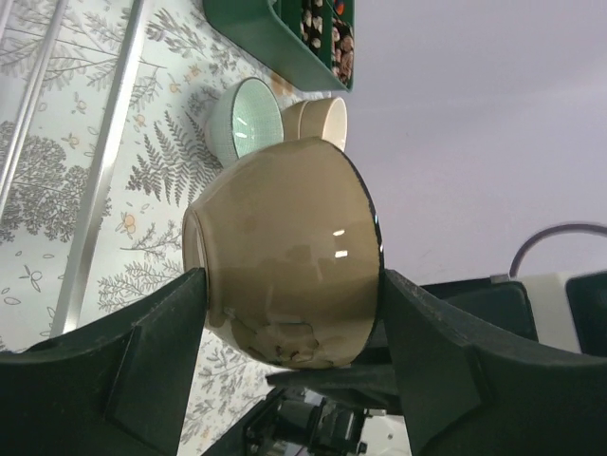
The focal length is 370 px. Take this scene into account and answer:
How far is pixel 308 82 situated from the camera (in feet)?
1.90

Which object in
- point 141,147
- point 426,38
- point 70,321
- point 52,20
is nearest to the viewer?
point 70,321

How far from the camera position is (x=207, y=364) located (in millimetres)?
425

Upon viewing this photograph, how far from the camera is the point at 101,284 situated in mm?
297

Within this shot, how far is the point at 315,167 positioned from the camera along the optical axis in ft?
0.49

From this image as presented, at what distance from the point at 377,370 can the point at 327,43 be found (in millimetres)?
530

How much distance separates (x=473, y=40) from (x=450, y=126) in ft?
0.54

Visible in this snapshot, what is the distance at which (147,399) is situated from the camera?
0.294 feet

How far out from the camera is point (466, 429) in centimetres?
7.5

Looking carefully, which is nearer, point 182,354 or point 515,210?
point 182,354

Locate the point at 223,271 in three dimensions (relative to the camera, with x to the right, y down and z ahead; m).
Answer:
(-0.028, 0.015, 0.142)

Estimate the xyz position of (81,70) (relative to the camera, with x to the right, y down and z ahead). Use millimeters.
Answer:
(-160, -119, 273)

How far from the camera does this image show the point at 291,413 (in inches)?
22.14

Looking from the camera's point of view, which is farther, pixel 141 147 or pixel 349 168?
pixel 141 147

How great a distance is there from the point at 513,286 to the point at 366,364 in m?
0.08

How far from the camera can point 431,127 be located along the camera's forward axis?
2.424ft

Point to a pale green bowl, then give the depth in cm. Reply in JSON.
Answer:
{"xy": [251, 114], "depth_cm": 43.3}

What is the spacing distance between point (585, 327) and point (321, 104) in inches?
15.61
